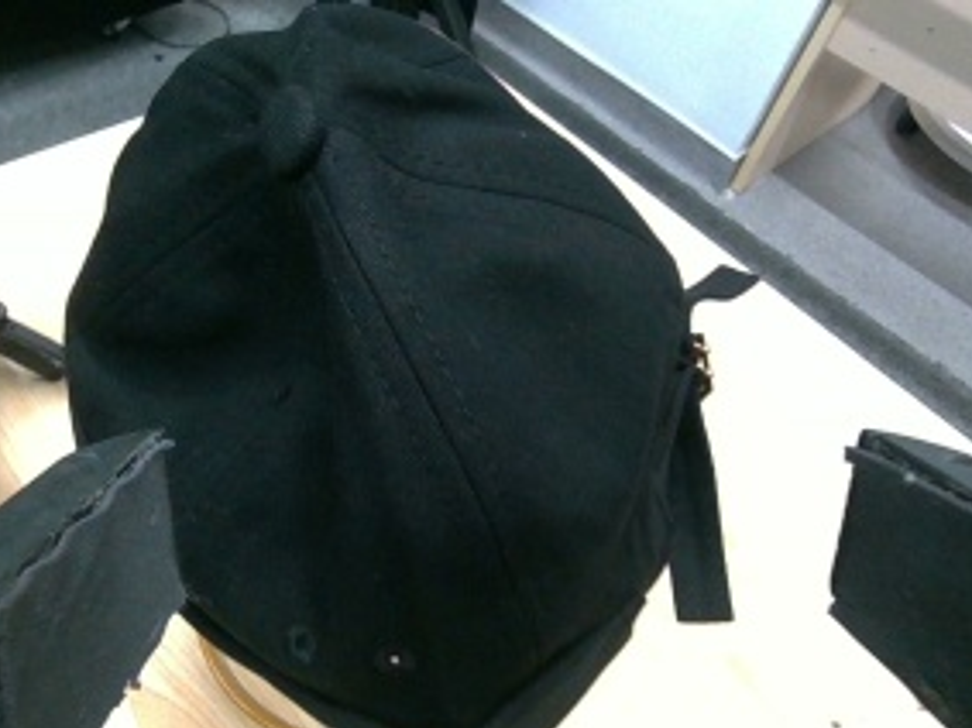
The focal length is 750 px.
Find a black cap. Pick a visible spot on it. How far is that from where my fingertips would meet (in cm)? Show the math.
Where the fingertips would meet: pixel (501, 455), depth ≈ 11.2 cm
Black cap: pixel (379, 300), depth ≈ 14.2 cm
Ahead = object depth − fingertip depth = 14.2 − 11.2 = 3.0 cm
Right of the fingertips ≈ -2.1 cm
Down from the fingertips ≈ -2.8 cm
Distance = √(ahead² + right² + down²) = √(3.0² + (-2.1)² + (-2.8)²) = 4.6 cm
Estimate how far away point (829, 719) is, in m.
0.36
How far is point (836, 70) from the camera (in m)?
1.47
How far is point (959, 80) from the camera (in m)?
1.19
